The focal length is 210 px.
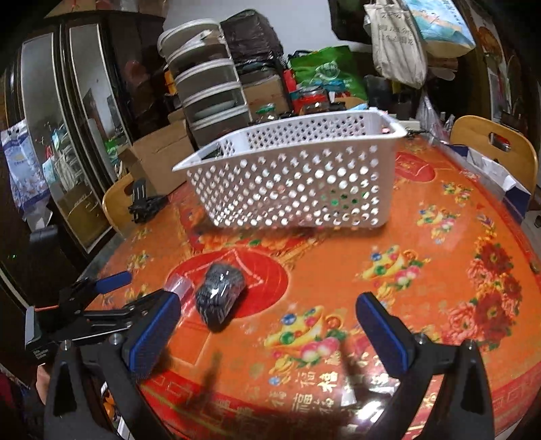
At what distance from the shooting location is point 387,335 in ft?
0.23

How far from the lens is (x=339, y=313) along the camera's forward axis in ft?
0.57

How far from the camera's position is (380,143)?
0.16 meters

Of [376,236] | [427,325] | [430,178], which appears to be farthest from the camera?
[430,178]

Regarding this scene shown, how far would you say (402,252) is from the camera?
0.661 feet

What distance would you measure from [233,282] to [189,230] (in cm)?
21.6

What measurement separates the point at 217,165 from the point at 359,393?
271 millimetres

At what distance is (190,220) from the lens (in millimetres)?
407

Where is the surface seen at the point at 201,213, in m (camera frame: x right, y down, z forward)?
(-0.140, -0.040, 0.420)

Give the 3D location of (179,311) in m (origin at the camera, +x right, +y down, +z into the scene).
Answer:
(-0.050, 0.045, 0.104)

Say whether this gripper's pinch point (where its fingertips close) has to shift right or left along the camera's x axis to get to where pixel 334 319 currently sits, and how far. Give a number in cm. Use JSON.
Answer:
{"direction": "right", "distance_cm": 6.0}

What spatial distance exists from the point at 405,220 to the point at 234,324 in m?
0.25

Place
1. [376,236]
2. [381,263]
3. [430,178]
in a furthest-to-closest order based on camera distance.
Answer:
[430,178]
[376,236]
[381,263]

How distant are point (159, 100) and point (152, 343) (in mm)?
1481

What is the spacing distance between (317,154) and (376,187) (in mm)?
72

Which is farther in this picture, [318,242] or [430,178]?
[430,178]

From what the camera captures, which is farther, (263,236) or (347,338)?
(263,236)

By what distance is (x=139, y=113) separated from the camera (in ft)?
3.15

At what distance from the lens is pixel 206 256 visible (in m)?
0.30

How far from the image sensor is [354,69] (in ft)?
2.70

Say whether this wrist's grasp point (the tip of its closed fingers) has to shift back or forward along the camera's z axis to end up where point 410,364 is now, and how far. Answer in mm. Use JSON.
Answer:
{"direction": "back", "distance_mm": 78}

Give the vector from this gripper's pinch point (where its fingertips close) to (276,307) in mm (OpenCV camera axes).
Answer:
(8, 39, 70)

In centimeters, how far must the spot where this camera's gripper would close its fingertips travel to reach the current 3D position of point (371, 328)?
6.7

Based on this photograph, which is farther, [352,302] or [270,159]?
[270,159]

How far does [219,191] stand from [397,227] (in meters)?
0.24

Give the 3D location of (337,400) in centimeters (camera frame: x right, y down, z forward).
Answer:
(5.3, 12.7, 11.2)

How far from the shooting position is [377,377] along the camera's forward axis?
0.378 ft
